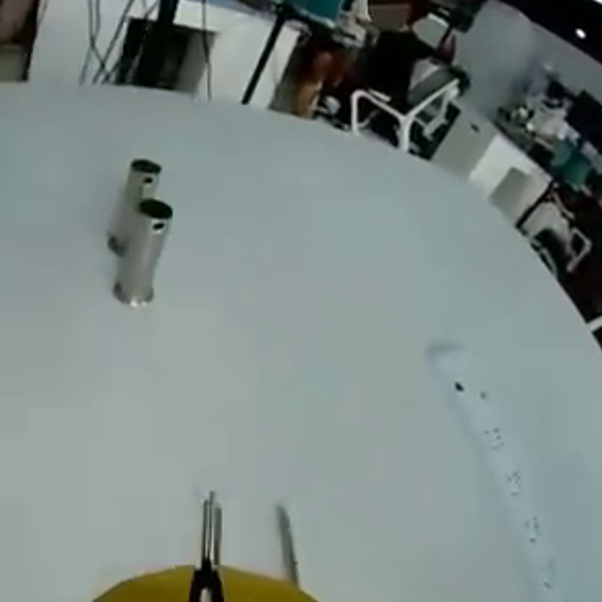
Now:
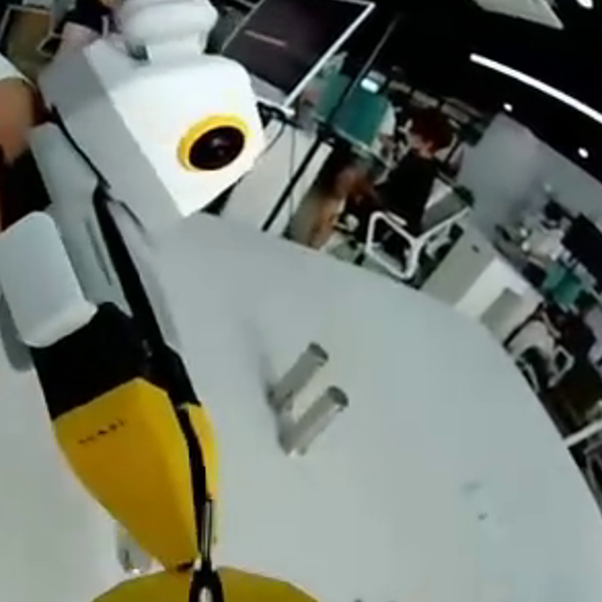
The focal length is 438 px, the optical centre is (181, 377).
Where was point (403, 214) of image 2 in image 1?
[386, 90]
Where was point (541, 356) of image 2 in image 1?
[556, 239]
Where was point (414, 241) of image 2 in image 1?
[402, 118]
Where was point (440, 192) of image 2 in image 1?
[426, 70]
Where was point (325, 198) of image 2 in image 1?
[301, 83]
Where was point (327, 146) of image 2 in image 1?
[294, 30]
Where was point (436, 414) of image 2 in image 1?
[390, 260]
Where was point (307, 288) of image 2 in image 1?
[212, 136]
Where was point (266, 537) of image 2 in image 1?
[65, 408]
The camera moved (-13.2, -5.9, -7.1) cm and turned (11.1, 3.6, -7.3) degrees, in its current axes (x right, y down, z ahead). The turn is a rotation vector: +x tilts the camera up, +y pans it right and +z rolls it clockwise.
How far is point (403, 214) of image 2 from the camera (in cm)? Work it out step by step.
Same point in image 1: (386, 90)
Lens distortion: too large to triangulate
Depth by eye ≈ 199.8 cm
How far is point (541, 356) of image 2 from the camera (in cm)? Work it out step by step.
Same point in image 1: (556, 239)
Lens distortion: too large to triangulate
Depth by eye ≈ 314.1 cm
